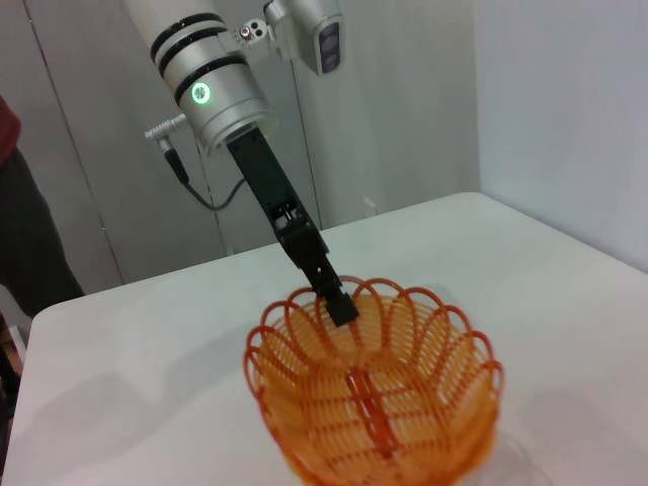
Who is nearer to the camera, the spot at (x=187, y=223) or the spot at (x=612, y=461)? spot at (x=612, y=461)
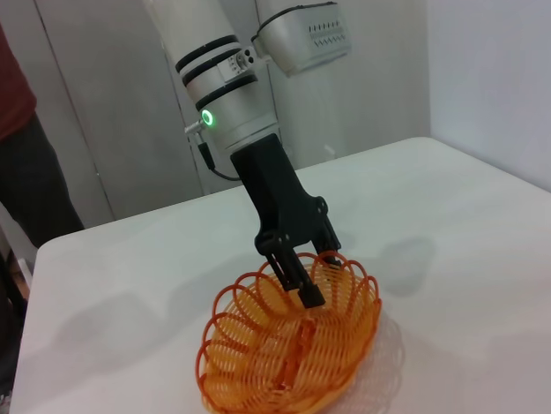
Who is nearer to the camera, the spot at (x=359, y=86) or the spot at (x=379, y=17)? spot at (x=379, y=17)
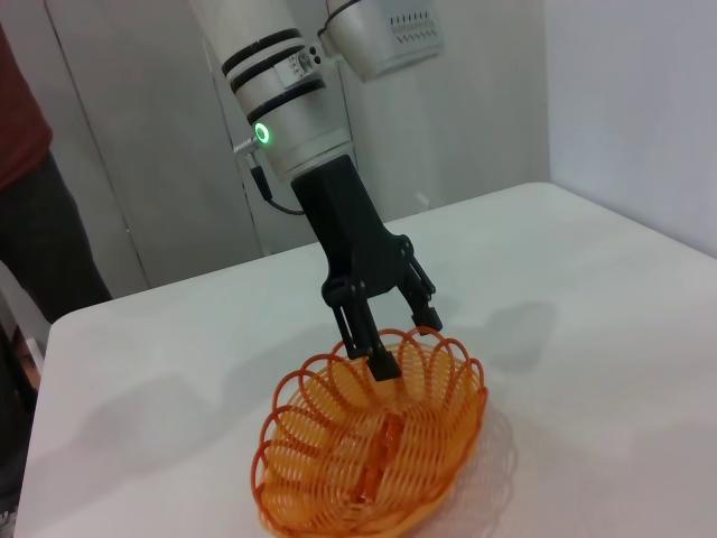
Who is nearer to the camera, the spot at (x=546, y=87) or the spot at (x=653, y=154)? spot at (x=653, y=154)
